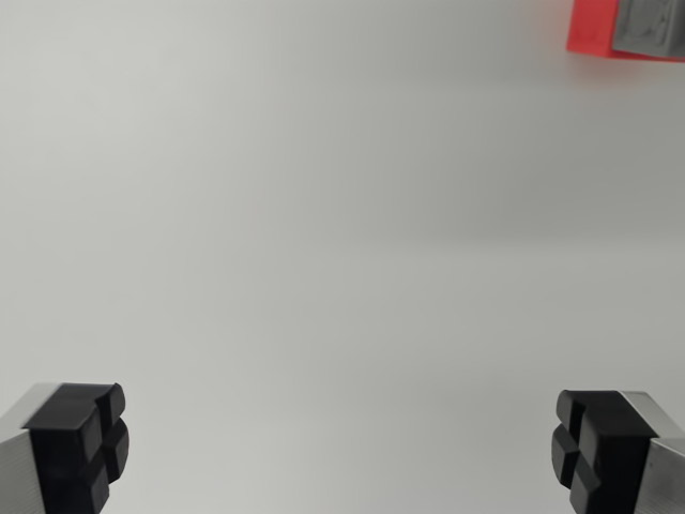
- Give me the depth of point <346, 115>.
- 0.348 metres.
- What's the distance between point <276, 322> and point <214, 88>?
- 0.172 metres.
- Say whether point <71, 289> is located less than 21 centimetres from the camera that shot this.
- Nope.
